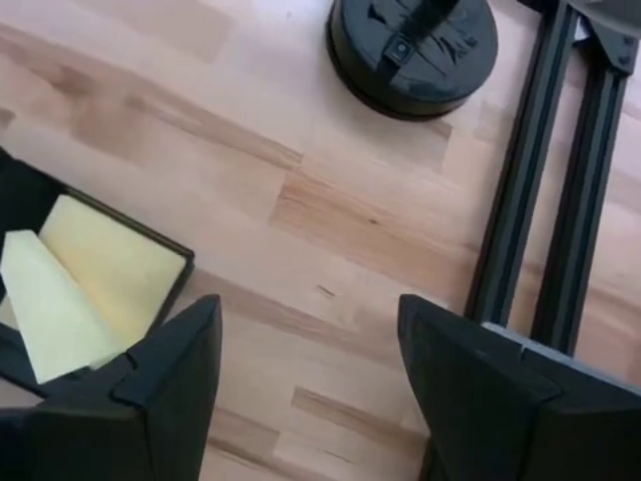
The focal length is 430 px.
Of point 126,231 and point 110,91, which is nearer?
point 126,231

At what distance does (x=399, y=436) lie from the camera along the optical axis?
0.288m

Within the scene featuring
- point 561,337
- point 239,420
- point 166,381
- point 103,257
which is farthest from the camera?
point 561,337

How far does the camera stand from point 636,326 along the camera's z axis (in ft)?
1.178

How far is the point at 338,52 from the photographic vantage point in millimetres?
314

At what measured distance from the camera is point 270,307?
278 millimetres

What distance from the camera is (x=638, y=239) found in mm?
376

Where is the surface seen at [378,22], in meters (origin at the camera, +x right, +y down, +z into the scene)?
(0.040, -0.152, 0.307)

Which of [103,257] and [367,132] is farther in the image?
[367,132]

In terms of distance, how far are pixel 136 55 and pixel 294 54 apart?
111mm

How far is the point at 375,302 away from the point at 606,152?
22.4 cm

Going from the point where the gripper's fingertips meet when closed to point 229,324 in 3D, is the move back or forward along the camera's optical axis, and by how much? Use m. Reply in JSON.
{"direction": "forward", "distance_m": 0.159}

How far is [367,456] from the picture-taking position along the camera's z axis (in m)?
0.279

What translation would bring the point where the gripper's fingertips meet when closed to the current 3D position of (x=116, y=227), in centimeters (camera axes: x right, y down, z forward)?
(-11.3, -2.5, 12.1)

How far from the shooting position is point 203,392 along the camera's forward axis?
0.083 meters

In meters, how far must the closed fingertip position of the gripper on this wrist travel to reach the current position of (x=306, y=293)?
0.178

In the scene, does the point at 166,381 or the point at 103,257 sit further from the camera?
the point at 103,257

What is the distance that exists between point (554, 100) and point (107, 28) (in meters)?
0.336

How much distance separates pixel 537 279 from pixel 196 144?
0.874 feet

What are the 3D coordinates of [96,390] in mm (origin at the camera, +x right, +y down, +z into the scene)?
(-31, 21, 58)

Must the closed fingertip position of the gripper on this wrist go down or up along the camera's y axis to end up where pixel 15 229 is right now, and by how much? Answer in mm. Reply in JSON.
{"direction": "up", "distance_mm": 24}

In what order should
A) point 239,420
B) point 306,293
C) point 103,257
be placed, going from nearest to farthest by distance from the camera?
1. point 103,257
2. point 239,420
3. point 306,293

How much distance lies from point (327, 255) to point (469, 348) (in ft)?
0.717

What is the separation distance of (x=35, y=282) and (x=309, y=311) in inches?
6.25

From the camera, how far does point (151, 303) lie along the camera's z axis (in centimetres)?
23.3

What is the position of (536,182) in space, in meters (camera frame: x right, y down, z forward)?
(0.158, -0.043, 0.336)

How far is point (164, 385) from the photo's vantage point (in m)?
0.061
